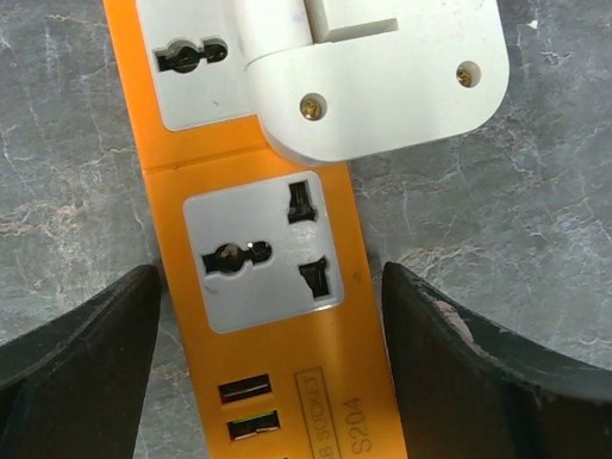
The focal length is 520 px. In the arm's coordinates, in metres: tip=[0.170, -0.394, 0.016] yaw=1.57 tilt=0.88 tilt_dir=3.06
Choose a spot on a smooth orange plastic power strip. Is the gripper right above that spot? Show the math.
Smooth orange plastic power strip: pixel (318, 351)
Going straight down, the gripper lands at: (269, 279)
Offset right in the picture ~ 0.009 m
Offset up in the picture ~ -0.014 m
Picture right, in the arm's axes = (cos(yaw), sin(yaw)) = (cos(1.57), sin(1.57)) = (0.001, 1.000)
Picture up, in the arm's axes = (-sin(yaw), cos(yaw)) = (-1.000, 0.001)
Move = offset right * picture right + offset up * picture up = 0.009 * (0.001, 1.000) + (-0.014) * (-1.000, 0.001) = (0.014, 0.009) m
Goal = tip + move = (0.170, -0.394) + (0.014, 0.009) = (0.184, -0.385) m
Length of the move = sqrt(0.014**2 + 0.009**2) = 0.017 m
Lined up (within 0.02 m)? 0.017 < 0.02, so yes
